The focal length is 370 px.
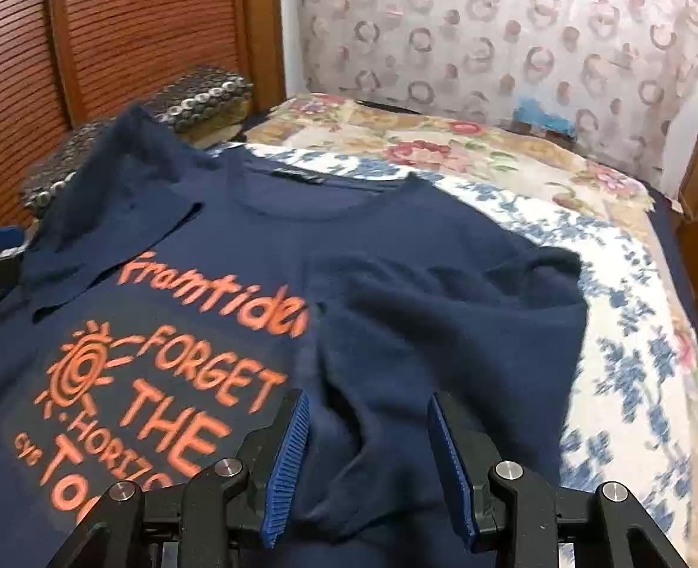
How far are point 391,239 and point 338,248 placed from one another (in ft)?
0.125

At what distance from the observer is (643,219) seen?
33.19 inches

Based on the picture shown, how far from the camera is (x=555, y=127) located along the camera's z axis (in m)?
1.530

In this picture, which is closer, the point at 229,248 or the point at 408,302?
the point at 408,302

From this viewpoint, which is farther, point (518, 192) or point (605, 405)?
point (518, 192)

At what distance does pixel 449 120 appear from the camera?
51.18 inches

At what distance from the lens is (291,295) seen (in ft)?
0.737

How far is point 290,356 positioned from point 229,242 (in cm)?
12.4

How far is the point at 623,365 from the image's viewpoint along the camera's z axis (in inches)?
7.22

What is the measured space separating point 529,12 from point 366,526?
2.141 meters

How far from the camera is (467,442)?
0.084 m

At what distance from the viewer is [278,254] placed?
25.9 cm

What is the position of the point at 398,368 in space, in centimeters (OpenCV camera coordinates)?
(2.5, 4.3, 18.0)

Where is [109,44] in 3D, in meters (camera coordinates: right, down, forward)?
(-0.698, -0.700, 0.708)

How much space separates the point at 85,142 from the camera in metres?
0.369

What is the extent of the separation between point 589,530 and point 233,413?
162 millimetres

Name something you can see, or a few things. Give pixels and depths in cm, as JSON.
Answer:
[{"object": "floral bedsheet", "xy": [632, 339], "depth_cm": 19.8}]

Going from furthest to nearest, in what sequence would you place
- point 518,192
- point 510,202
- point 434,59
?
point 434,59, point 518,192, point 510,202
